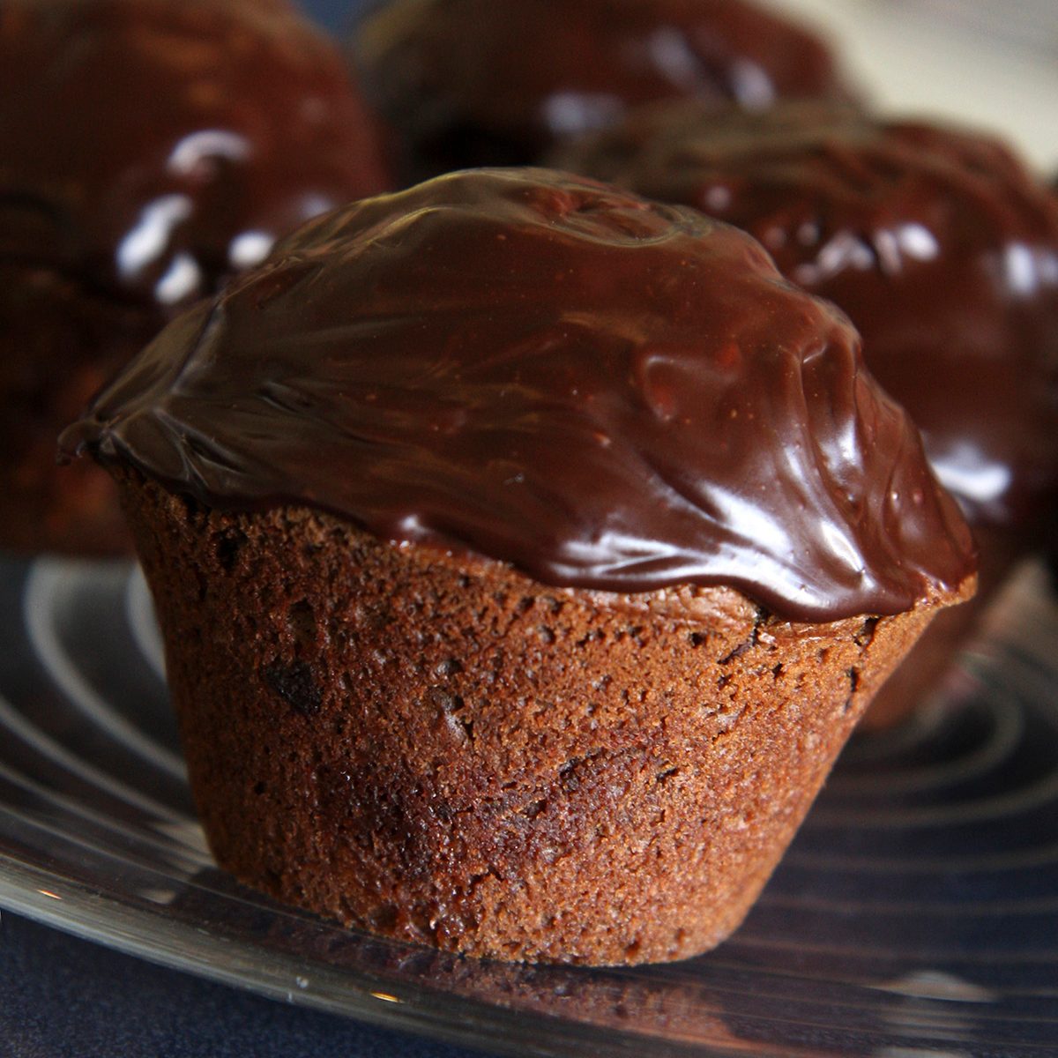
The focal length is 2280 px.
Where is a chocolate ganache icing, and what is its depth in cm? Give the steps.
Position in the image: (550, 398)
Opposite edges: (163, 334), (950, 499)
Apparent size = sqrt((950 - 163)^2 + (499 - 334)^2) = 804 px
Actual size ≈ 6.1 cm
Distance = focal length * actual size / apparent size = 2280 * 6.1 / 804 = 17.3 cm
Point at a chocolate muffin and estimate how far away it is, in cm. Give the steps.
Position in the image: (519, 562)
Opposite edges: (63, 443), (894, 658)
Apparent size = sqrt((894 - 63)^2 + (658 - 443)^2) = 858 px
Actual size ≈ 6.7 cm
Distance = focal length * actual size / apparent size = 2280 * 6.7 / 858 = 17.8 cm
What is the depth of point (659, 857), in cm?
18.7
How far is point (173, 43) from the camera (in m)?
0.251
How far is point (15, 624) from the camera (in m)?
0.247
